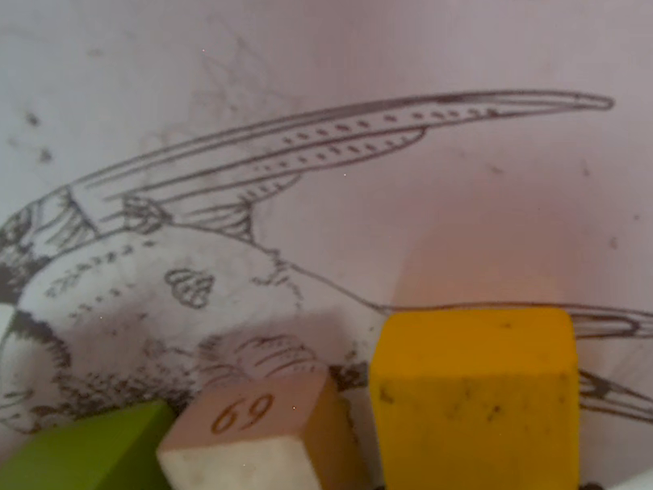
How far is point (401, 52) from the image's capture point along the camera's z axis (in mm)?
75

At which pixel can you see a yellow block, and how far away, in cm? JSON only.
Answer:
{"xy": [479, 446], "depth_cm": 7.9}

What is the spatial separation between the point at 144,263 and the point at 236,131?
2.8 centimetres

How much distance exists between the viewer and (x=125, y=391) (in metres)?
0.114

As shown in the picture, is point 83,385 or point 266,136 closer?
point 266,136

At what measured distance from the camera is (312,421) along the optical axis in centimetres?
9.0

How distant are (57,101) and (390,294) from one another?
0.182ft

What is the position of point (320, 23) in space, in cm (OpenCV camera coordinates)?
(0.0, -2.8, 7.7)

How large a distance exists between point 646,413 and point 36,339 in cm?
10.7

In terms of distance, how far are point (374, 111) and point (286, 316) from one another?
0.036 meters

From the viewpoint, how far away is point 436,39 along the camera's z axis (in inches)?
2.85

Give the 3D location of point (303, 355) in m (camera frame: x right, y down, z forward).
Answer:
(-0.003, 0.017, 0.099)

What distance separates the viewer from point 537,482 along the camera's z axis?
79 millimetres

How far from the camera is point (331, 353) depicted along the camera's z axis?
98 millimetres

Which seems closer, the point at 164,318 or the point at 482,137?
the point at 482,137

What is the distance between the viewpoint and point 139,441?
0.104m

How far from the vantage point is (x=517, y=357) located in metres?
0.075
